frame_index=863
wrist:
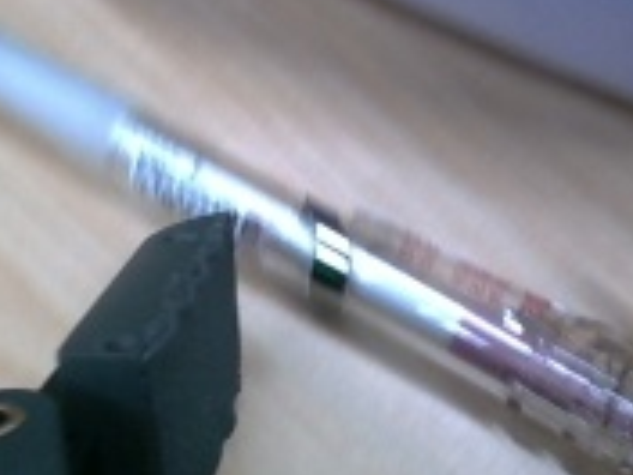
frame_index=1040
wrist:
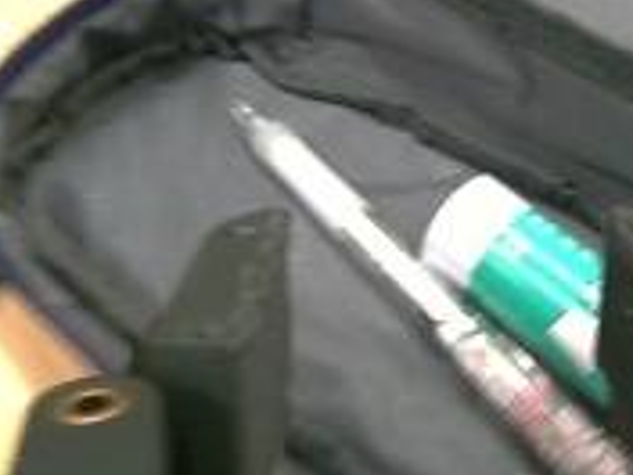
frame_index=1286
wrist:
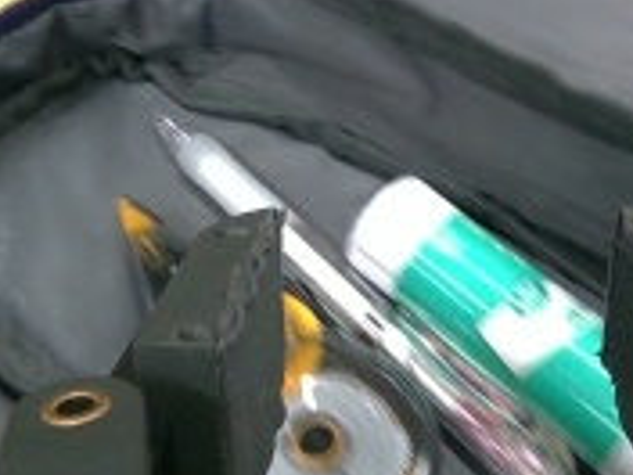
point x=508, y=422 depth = 16 centimetres.
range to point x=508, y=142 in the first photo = 13 centimetres.
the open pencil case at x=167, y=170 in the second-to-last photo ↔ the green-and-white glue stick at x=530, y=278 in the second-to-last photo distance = 10 centimetres.
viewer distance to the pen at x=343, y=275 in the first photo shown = 11 centimetres.
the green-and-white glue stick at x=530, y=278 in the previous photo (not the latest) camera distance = 17 centimetres.
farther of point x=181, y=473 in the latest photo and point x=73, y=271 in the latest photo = Point x=73, y=271 in the latest photo.
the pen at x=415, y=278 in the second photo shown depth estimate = 19 centimetres.
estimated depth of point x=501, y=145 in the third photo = 18 centimetres.
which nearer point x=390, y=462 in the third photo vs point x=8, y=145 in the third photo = Point x=390, y=462 in the third photo.
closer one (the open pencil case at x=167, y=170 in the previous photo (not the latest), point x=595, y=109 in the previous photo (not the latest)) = Point x=595, y=109 in the previous photo (not the latest).
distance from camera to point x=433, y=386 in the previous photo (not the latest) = 18 centimetres.
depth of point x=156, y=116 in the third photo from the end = 13 centimetres.
